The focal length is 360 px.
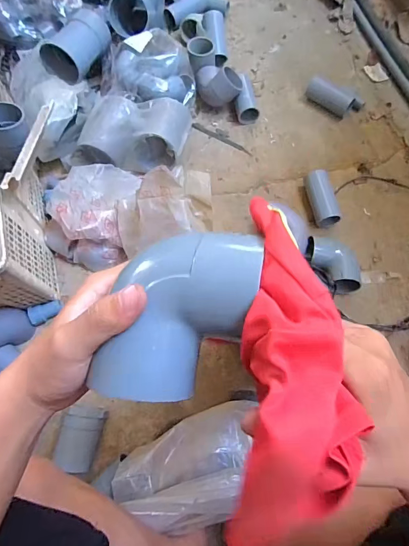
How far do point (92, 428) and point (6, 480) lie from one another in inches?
17.06

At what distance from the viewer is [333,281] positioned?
68.8 cm

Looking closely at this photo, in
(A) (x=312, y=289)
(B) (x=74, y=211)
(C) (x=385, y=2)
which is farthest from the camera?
(C) (x=385, y=2)

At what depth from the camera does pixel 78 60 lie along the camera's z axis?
33.11 inches

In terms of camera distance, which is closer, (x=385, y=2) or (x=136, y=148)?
(x=136, y=148)

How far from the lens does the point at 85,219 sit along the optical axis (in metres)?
0.723

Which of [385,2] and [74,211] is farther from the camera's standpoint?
[385,2]

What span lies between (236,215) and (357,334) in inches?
25.26

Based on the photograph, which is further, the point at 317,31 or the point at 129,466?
the point at 317,31

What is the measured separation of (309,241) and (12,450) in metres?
0.618

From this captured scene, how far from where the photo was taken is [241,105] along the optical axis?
88.0 centimetres

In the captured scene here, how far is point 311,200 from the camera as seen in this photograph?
2.580ft

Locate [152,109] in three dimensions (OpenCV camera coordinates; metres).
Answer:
(-0.115, -0.371, 0.813)

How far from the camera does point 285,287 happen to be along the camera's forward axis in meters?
0.186

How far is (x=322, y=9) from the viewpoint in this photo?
1046 millimetres

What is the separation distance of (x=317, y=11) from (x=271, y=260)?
1.203 m

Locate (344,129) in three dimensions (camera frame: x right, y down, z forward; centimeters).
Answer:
(36.1, -37.0, 89.1)

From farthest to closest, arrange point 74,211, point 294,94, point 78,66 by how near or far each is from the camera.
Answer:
point 294,94 → point 78,66 → point 74,211

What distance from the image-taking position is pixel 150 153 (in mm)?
762

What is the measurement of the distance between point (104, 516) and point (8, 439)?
19.8cm

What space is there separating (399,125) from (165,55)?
61.0cm

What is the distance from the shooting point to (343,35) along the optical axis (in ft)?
3.329

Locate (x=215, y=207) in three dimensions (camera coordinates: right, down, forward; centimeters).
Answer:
(2.9, -15.3, 83.1)
